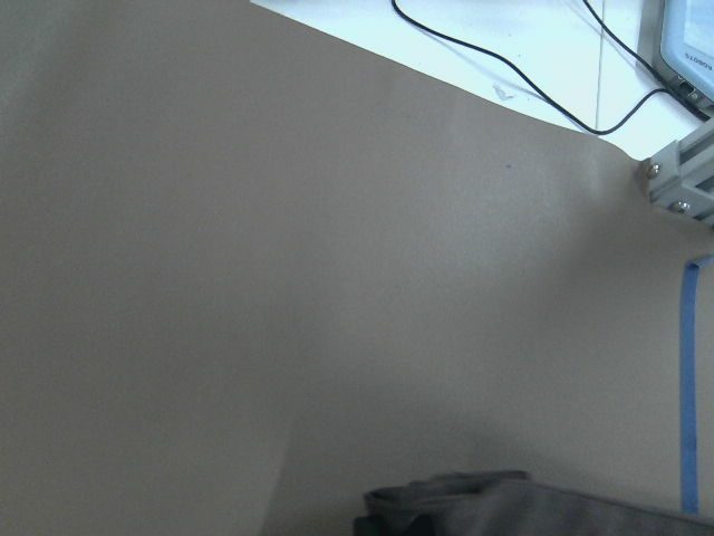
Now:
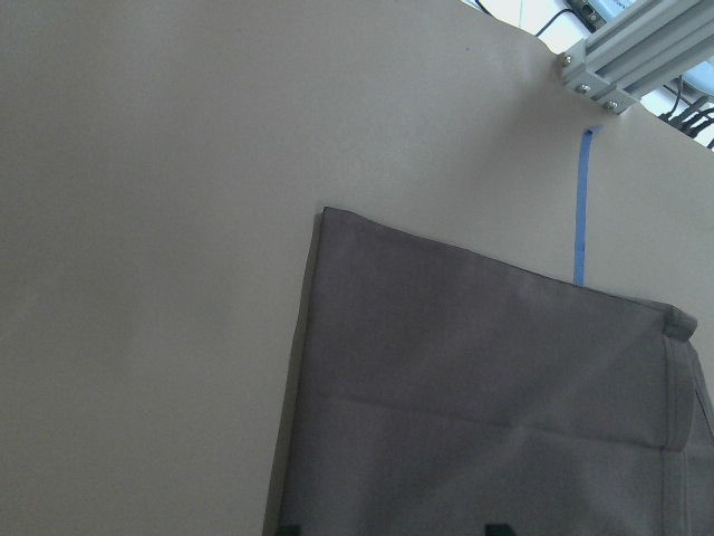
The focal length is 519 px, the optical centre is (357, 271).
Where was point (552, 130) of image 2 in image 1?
[637, 267]
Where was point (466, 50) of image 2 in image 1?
[507, 169]
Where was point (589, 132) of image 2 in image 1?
[694, 266]
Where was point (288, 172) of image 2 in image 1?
[230, 366]
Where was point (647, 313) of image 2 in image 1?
out of view
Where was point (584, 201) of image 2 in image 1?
[692, 370]
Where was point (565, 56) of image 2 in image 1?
[650, 164]
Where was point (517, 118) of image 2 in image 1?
[582, 256]
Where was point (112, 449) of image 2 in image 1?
out of view
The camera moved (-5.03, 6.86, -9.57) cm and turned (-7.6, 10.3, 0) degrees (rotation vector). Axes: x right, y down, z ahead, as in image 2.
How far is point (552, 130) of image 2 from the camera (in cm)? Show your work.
Same point in image 1: (637, 267)
Lens distortion: small
Corrected for the turn = (637, 267) rotated by (7.6, -10.3, 0) degrees = (528, 200)
Shift in y = 200 - 130 = 70 px
Pixels from centre = 200 - 271 = -71 px
Depth = (focal length × move down - pixels from centre × move ahead) / shift = (519 × 6.86 - (-71) × (-9.57)) / 70 = (3560.34 - 679.47) / 70 = 2880.87 / 70 = 41.2 cm
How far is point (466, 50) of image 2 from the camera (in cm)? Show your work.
Same point in image 1: (507, 169)
Lens distortion: small
Corrected for the turn = (507, 169) rotated by (7.6, -10.3, 0) degrees = (413, 100)
Shift in x = 413 - 466 = -53 px
Pixels from centre = 413 - 357 = 56 px
Depth = (focal length × move right - pixels from centre × move ahead) / shift = (519 × (-5.03) - 56 × (-9.57)) / (-53) = (-2610.57 - (-535.92)) / (-53) = -2074.65 / (-53) = 39.1 cm
